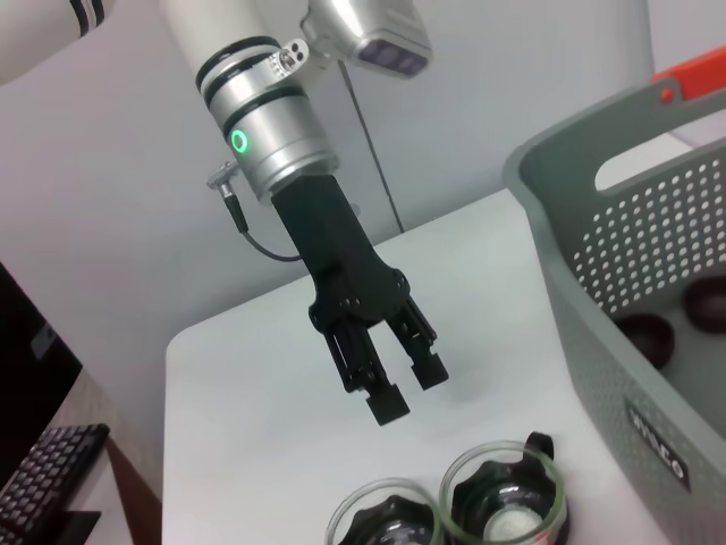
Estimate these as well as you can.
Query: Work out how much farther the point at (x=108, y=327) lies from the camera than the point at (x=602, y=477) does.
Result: 33.3 cm
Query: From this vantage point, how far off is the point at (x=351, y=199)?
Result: 75.9 cm
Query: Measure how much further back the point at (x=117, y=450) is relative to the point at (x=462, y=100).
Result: 29.0 cm
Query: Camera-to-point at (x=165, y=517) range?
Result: 55.6 cm
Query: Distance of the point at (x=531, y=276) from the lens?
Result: 63.0 cm
